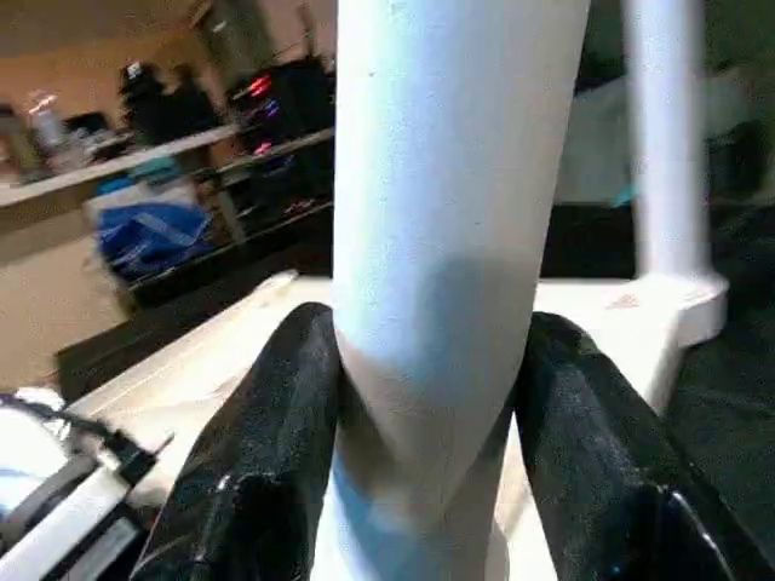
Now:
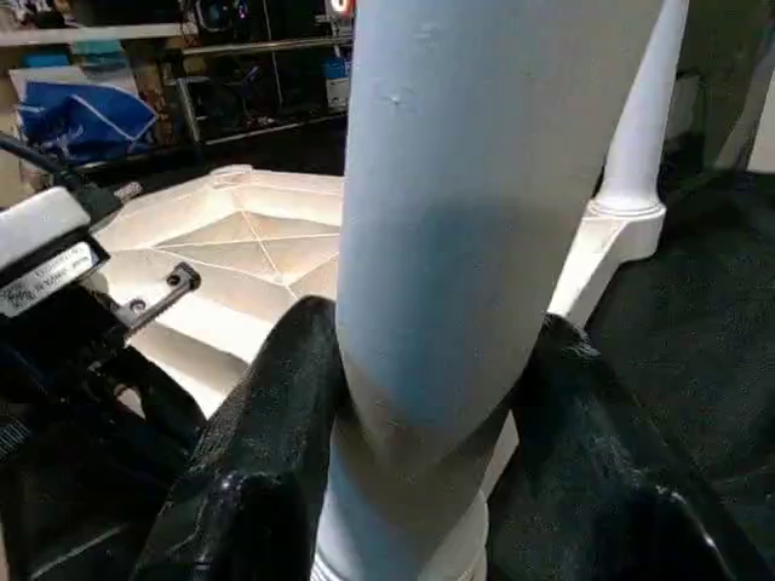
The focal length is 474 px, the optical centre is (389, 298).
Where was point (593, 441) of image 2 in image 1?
on the gripper
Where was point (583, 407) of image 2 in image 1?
on the gripper
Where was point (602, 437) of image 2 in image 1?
on the gripper
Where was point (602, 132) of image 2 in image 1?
on the gripper
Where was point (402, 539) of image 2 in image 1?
out of view
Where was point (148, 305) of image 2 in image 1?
hidden
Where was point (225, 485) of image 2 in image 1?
on the gripper
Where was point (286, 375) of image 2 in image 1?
on the gripper
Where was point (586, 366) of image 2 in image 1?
on the gripper
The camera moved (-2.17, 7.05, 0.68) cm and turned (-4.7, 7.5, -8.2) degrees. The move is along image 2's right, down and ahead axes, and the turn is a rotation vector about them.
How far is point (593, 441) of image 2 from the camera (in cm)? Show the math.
Match in image 1: it moves with the camera, so can't triangulate
Depth by eye ≈ 6.8 cm
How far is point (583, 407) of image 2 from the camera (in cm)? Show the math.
Match in image 1: it moves with the camera, so can't triangulate
Depth by eye ≈ 7.3 cm
